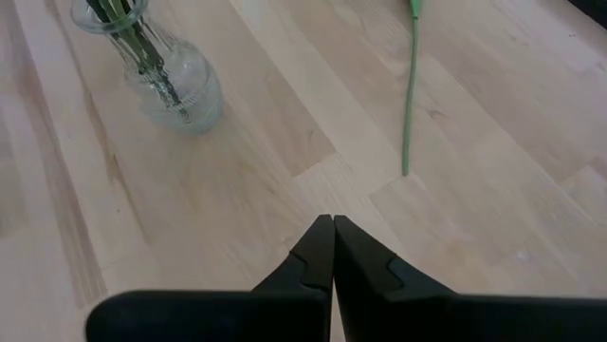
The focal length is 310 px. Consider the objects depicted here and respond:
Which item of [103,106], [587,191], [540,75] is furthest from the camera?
[103,106]

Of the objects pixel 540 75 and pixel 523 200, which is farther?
pixel 540 75

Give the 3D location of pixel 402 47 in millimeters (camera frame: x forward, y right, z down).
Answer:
(323, 103, -133)

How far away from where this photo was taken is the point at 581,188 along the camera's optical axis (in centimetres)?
25.7

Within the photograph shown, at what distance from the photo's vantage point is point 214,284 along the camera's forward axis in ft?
0.835

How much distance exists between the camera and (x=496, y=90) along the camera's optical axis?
29.6 centimetres

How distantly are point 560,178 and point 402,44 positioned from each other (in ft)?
0.635

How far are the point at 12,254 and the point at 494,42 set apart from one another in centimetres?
51.1

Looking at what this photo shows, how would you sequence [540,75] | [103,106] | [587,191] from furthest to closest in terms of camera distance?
1. [103,106]
2. [540,75]
3. [587,191]

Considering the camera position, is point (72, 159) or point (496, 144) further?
point (72, 159)

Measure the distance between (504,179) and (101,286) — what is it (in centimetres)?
36.1

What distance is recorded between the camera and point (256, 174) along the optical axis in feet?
0.938

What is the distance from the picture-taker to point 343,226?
0.094 metres

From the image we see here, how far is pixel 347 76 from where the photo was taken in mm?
316

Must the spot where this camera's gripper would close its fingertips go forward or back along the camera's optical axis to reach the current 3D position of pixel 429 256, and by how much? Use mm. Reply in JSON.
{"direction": "forward", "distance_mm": 140}

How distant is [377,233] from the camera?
259 mm

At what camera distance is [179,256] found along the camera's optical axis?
0.870 ft

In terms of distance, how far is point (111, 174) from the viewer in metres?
0.298

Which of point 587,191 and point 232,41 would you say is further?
point 232,41

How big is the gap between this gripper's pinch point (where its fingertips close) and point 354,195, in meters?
0.166

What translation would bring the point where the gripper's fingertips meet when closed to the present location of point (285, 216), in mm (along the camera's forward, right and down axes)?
(161, -28, 20)

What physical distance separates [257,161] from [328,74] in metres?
0.118

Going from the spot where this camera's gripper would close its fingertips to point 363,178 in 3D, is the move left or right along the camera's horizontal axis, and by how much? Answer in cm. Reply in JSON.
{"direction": "right", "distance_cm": 4.2}

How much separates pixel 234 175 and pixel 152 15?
241 millimetres

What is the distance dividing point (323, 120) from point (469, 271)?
0.181 m

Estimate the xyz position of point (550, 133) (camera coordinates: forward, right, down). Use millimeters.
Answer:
(276, 224, -36)

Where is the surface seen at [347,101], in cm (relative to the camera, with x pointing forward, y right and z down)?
(30.6, 4.3, -7.1)
